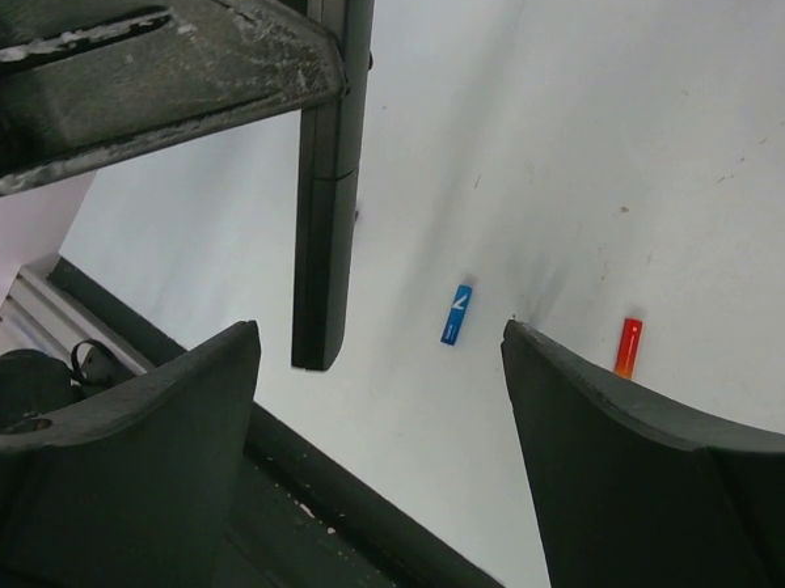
(1) How far to the left or right of where the gripper is pointing is the orange-red cylindrical battery at pixel (632, 331)?
A) 151 mm to the right
B) 151 mm to the left
Solution: A
(2) how far forward must the claw go to be level with the dark blue battery at pixel (463, 294)
A) 237 mm
B) 138 mm
Solution: B
(3) By how much, and which way, is the dark blue battery at pixel (463, 294) off to the side of the gripper?
A) 58 mm to the left
B) 58 mm to the right
Solution: B
(4) How far forward until the jaws are level with the orange-red cylindrical battery at pixel (632, 331)?
A) 86 mm
B) 59 mm
Solution: A
